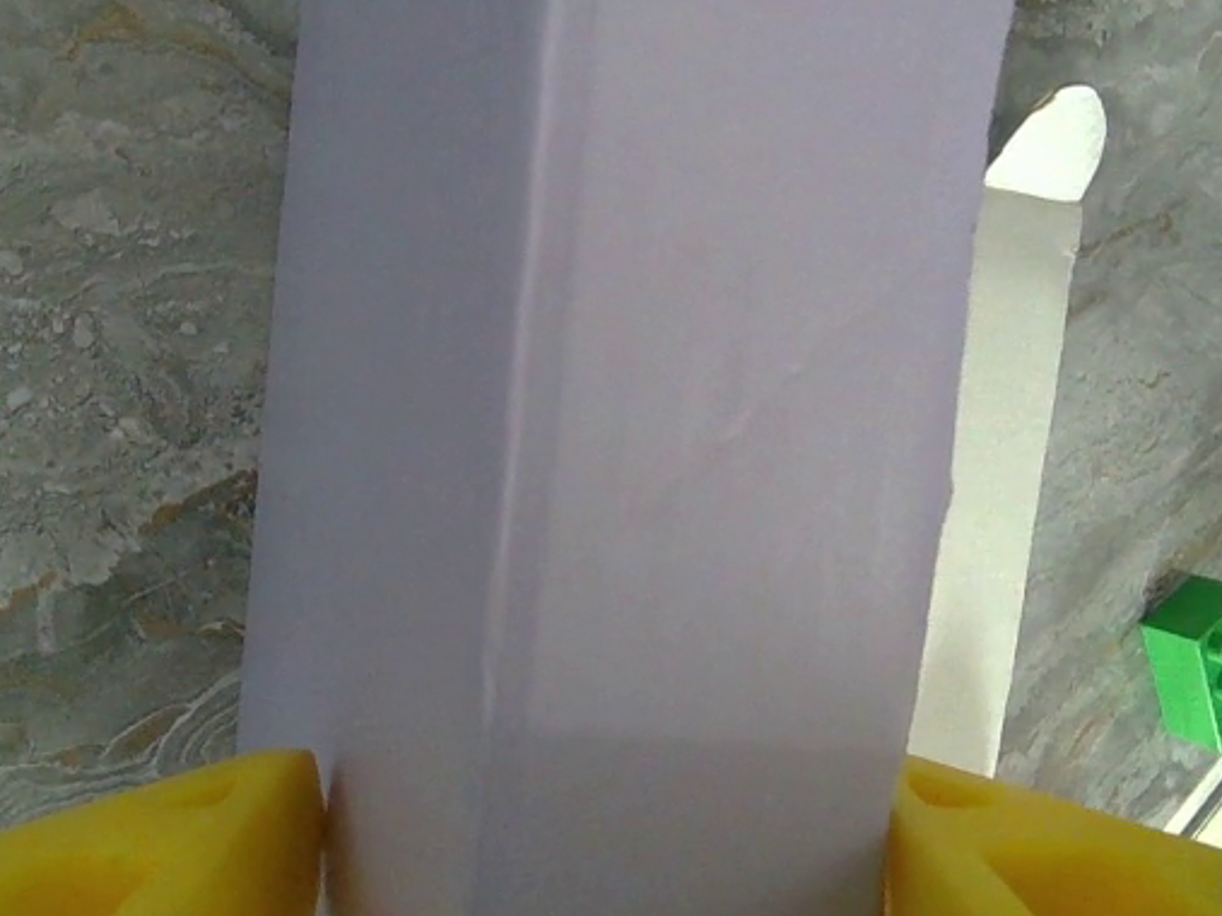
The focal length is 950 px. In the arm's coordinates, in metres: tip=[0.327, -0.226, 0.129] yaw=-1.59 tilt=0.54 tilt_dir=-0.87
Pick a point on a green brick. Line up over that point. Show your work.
Green brick: pixel (1203, 637)
Where the gripper would land: (567, 803)
Error right in the image ≈ 0.273 m
Error up in the image ≈ -0.049 m (as if seen from straight overhead; perspective puts the point's pixel above the landing spot)
Image right, in the arm's axes = (cos(yaw), sin(yaw)) = (cos(-1.59), sin(-1.59)) = (-0.019, -1.000)
Image up, in the arm's axes = (-sin(yaw), cos(yaw)) = (1.000, -0.019)
Move = error right × image right + error up × image up = 0.273 × (-0.019, -1.000) + (-0.049) × (1.000, -0.019) = (-0.054, -0.272) m
New position = tip + move = (0.327, -0.226) + (-0.054, -0.272) = (0.273, -0.498) m
Distance to move = √((-0.054)² + (-0.272)²) = 0.277 m
Lined up before the move (within 0.02 m)? 0.277 ≥ 0.02, so no
